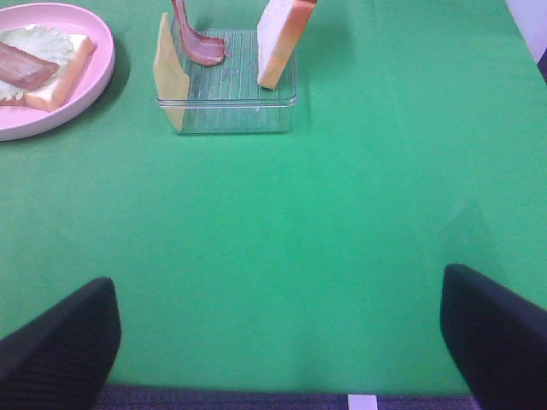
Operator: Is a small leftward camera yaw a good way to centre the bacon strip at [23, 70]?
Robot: yes
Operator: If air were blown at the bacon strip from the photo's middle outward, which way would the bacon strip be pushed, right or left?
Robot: left
